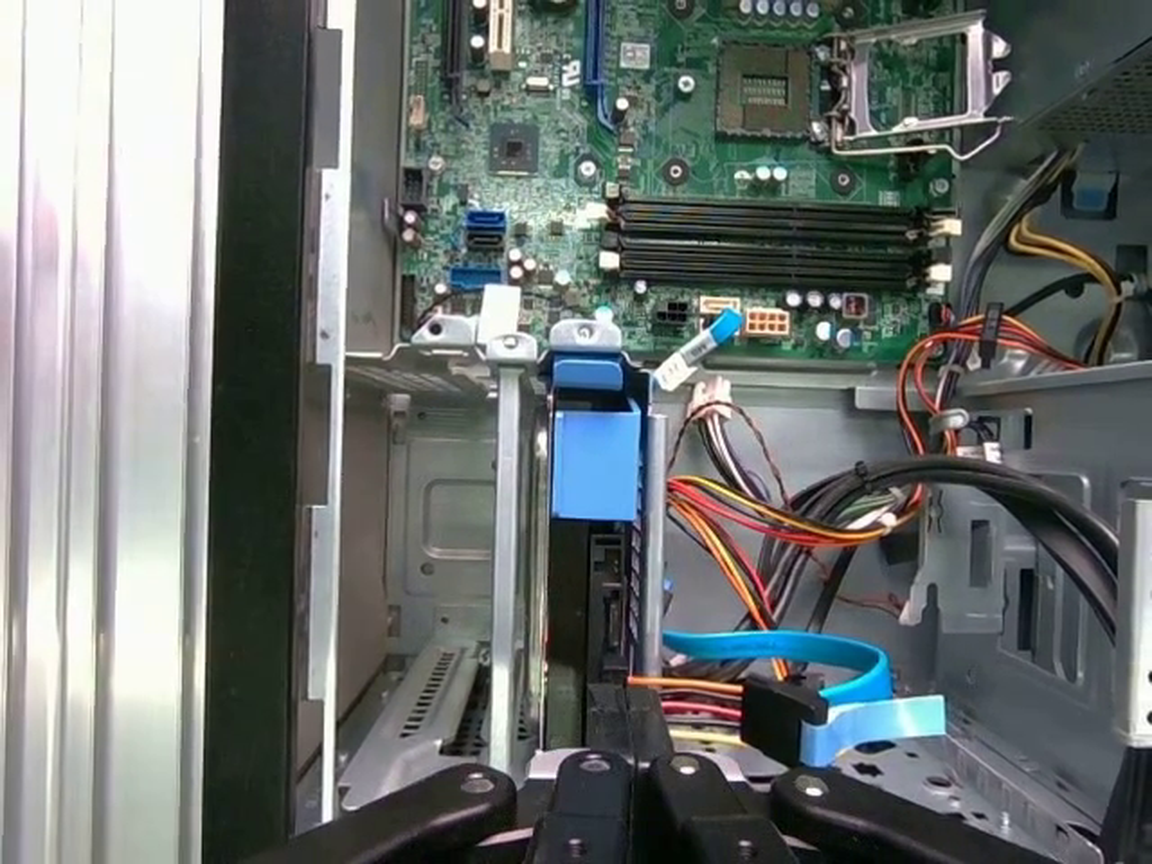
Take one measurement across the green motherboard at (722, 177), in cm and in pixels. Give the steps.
Physical size ~ 24.1 cm
Edges: (403, 172), (950, 182)
Size in pixels = sqrt((950 - 403)**2 + (182 - 172)**2) = 547 px
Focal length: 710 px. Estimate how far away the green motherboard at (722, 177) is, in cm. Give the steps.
Distance from the camera = focal length * physical size / size in pixels = 710 * 24.1 / 547 = 31.3 cm
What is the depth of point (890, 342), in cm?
31.6
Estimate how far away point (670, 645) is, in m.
0.23
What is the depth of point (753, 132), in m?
0.31
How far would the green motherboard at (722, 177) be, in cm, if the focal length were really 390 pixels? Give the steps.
Distance from the camera = focal length * physical size / size in pixels = 390 * 24.1 / 547 = 17.2 cm
